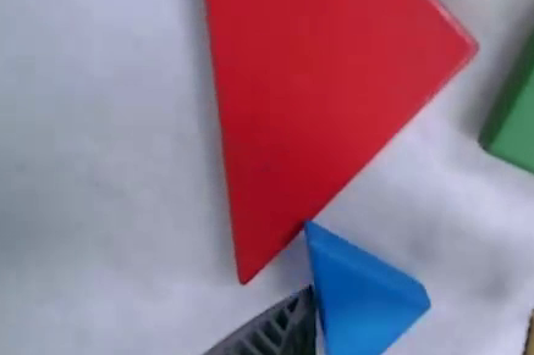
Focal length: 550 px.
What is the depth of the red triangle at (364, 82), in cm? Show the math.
Physical size ≈ 4.5 cm
Edges: (218, 100), (458, 71)
Size in the image = sqrt((458 - 218)^2 + (100 - 71)^2) = 242 px
Distance = focal length * physical size / size in the image = 550 * 4.5 / 242 = 10.2 cm
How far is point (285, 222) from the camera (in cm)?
11.5
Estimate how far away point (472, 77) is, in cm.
11.1
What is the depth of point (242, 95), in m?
0.104
